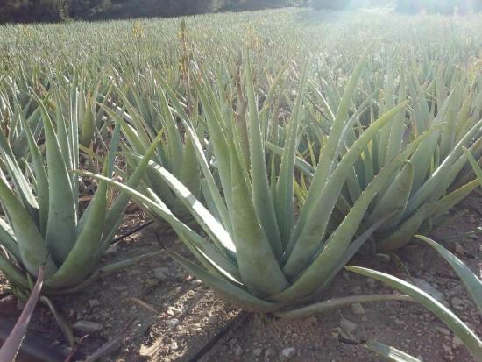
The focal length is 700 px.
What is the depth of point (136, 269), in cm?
197.4
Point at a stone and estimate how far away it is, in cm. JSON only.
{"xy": [429, 289], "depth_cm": 180.7}
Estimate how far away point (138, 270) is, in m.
1.97
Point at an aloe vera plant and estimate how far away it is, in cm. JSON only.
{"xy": [266, 203], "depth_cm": 163.9}
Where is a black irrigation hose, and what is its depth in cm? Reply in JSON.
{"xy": [132, 231], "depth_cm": 213.3}
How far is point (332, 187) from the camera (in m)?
1.52
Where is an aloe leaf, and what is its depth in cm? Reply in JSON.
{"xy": [260, 173], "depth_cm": 160.2}
